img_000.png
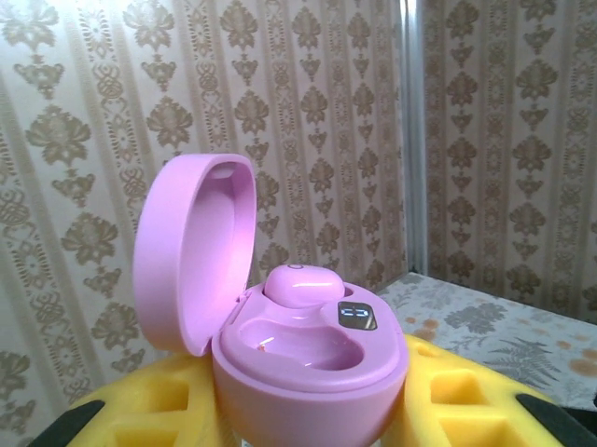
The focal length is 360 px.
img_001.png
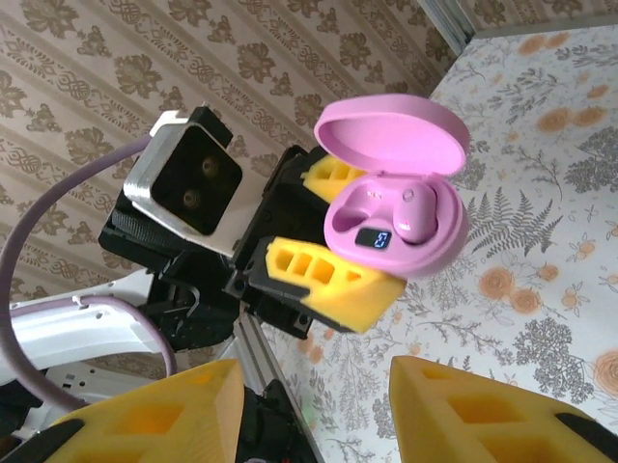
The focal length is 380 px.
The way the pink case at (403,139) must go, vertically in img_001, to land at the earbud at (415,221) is down.
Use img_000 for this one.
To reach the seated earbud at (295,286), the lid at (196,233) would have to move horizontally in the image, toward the right.
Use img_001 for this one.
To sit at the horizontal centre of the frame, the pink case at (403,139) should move left.
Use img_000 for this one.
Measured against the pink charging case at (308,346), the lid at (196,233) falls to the left in the image.
